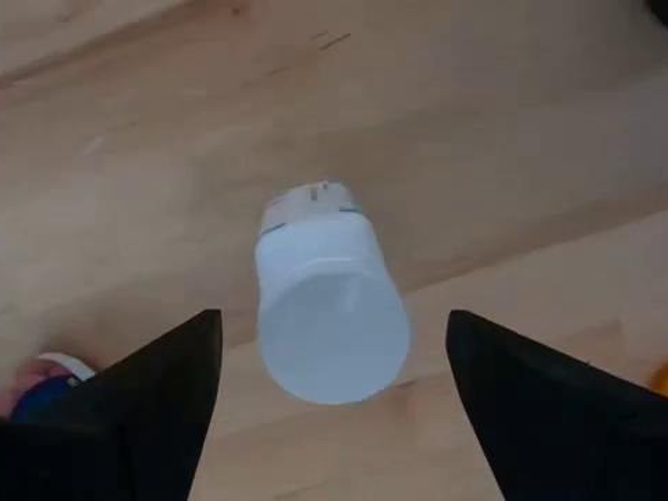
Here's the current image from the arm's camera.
What distance is point (546, 224) from the camera at? ~20.0 cm.
Point (170, 188) is it farther from camera than point (288, 441)? No.
Distance from point (170, 188) to point (546, 224)? ~15.9 cm.
What distance is point (437, 418) from the camera at? ~23.0 cm.
How much more depth does point (422, 362) have than point (3, 220)? ~4.1 cm.
Depth reading at point (439, 191)? ~19.0 cm.
Please determine how far apart point (439, 191) and point (3, 220) are. ~18.2 cm.
